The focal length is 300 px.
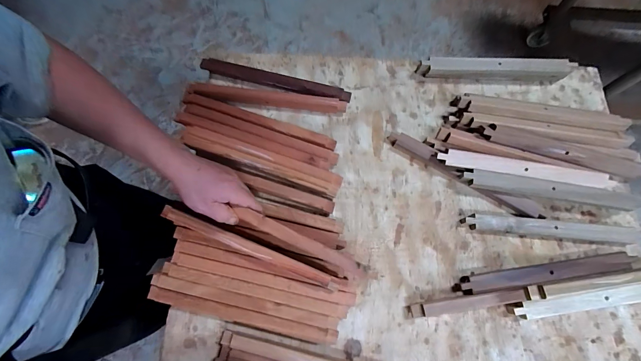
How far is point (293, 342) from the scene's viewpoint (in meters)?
0.49

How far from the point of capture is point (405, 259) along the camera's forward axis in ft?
1.76

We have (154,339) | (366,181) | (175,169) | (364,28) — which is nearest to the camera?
(175,169)

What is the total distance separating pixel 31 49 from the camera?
0.31 metres

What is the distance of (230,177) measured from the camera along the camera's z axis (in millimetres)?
451

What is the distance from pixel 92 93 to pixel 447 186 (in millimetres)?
578

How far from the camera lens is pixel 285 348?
475mm

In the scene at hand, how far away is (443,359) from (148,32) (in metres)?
1.79

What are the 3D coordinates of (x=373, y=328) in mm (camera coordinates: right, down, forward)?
(88, 247, 505)

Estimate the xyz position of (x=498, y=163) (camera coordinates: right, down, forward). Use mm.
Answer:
(325, -31, 551)

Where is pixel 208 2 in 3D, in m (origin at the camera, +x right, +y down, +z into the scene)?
(-0.593, -0.947, 1.607)

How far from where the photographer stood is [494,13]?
167.6cm

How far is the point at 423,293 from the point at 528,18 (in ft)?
6.21

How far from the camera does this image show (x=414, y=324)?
1.655ft

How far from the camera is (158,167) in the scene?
40.6 centimetres

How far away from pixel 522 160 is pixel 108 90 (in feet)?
2.18

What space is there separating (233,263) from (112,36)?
1.60m

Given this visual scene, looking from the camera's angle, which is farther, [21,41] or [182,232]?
[182,232]

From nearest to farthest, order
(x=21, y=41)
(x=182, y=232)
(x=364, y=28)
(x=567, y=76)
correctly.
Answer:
(x=21, y=41)
(x=182, y=232)
(x=567, y=76)
(x=364, y=28)

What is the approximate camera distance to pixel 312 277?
18.64 inches

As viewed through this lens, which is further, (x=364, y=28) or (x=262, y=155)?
(x=364, y=28)

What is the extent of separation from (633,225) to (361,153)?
0.52 metres

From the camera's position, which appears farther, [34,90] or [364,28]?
[364,28]
